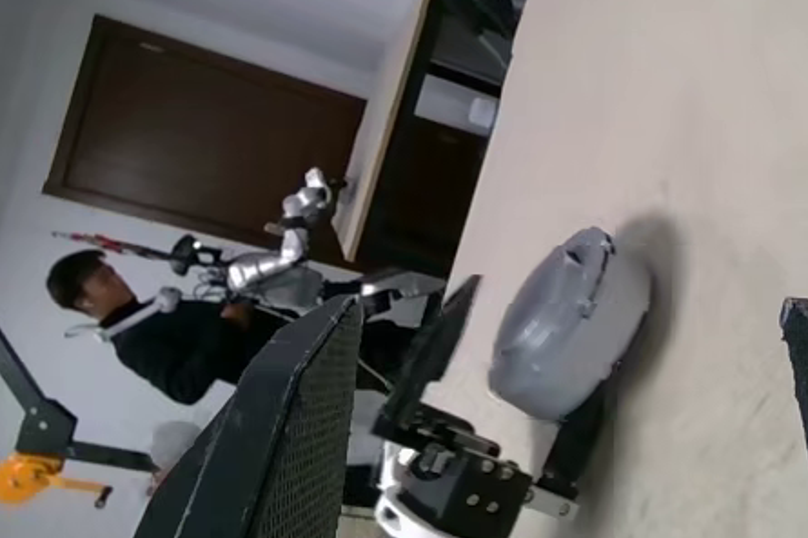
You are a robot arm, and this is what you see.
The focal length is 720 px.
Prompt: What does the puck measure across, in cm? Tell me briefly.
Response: From the image, the width of the puck is estimated at 8.7 centimeters.

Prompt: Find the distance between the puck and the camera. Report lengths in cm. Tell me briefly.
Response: Relative to the camera, the puck sits at a depth of 32.0 centimeters.

